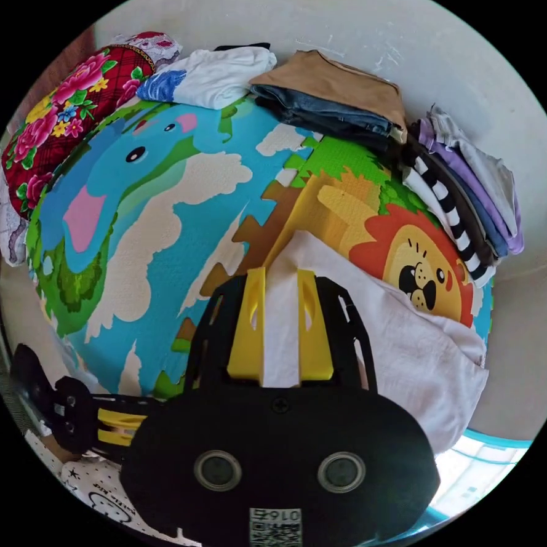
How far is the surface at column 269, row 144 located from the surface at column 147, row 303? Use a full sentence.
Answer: From the surface at column 269, row 144 to the surface at column 147, row 303 it is 30.8 cm.
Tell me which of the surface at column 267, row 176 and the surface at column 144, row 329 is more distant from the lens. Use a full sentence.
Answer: Of the surface at column 267, row 176 and the surface at column 144, row 329, the one farther from the camera is the surface at column 267, row 176.
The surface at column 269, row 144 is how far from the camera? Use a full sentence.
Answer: Relative to the camera, the surface at column 269, row 144 sits at a depth of 25.6 cm.
